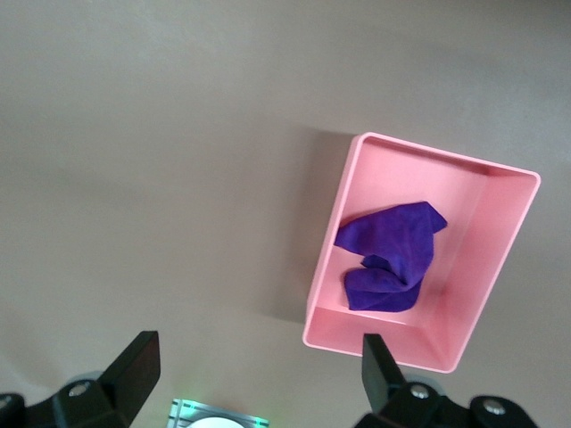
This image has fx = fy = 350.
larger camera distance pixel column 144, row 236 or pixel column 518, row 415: pixel column 144, row 236
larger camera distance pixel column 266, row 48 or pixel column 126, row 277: pixel column 126, row 277
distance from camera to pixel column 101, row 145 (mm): 532
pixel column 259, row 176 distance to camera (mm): 542
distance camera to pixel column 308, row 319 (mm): 514
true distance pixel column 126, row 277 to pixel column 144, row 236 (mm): 88
